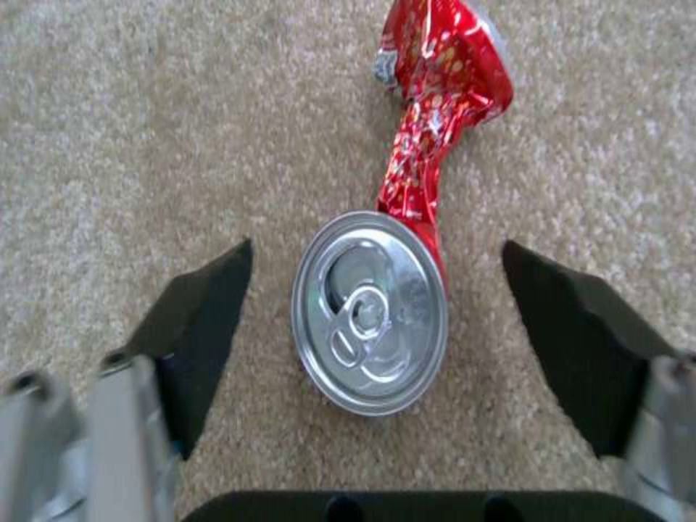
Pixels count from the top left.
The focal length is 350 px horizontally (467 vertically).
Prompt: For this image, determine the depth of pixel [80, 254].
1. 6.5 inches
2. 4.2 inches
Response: 1

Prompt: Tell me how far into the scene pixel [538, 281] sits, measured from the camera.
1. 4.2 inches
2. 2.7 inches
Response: 1

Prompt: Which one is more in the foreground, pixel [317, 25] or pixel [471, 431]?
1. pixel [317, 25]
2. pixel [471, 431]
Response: 2

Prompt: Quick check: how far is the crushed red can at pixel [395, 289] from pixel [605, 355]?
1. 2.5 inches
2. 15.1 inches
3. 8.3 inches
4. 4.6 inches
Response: 1

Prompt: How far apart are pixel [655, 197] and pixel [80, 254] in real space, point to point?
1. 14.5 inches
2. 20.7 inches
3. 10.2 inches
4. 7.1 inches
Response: 3

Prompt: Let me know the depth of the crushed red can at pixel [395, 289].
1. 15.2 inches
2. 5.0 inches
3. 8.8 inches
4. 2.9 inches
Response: 2

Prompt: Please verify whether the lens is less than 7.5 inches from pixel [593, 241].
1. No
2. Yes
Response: 2

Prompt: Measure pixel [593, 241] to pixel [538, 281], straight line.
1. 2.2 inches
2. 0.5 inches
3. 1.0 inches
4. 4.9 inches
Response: 1

